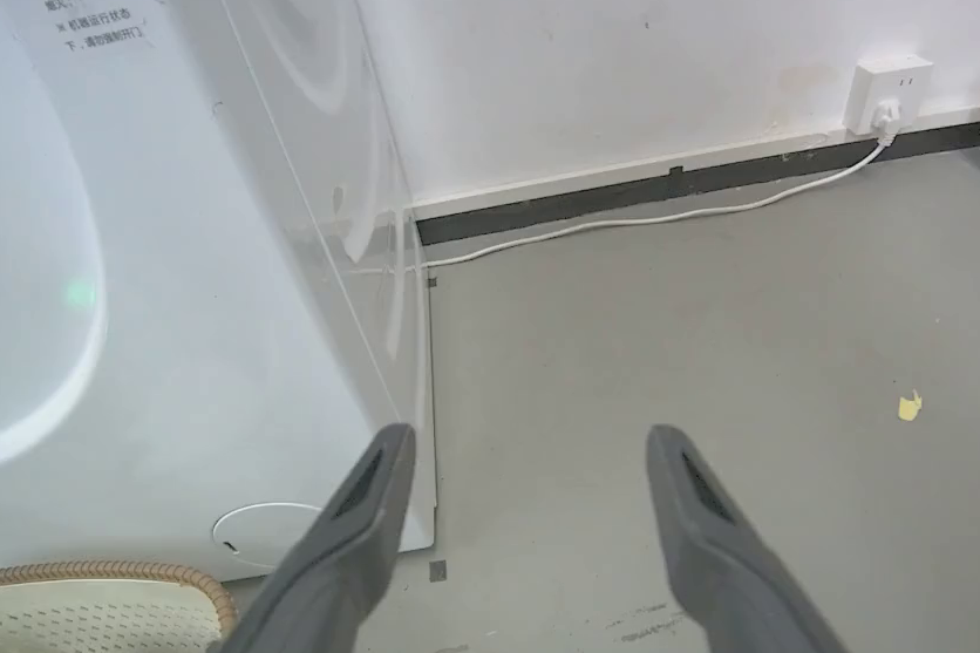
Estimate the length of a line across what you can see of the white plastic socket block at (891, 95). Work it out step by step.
Actual size ≈ 9.9 cm
Endpoints: (852, 86), (920, 102)
Apparent size = √((920 - 852)² + (102 - 86)²) = 70 px
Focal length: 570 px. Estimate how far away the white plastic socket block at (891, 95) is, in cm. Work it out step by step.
Depth = focal length · actual size / apparent size = 570 · 9.9 / 70 = 80.6 cm
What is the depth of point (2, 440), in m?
0.365
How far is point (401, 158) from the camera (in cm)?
80.5
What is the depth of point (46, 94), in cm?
21.7
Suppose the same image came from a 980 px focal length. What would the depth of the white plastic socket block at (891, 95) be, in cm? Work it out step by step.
Depth = focal length · actual size / apparent size = 980 · 9.9 / 70 = 138.6 cm
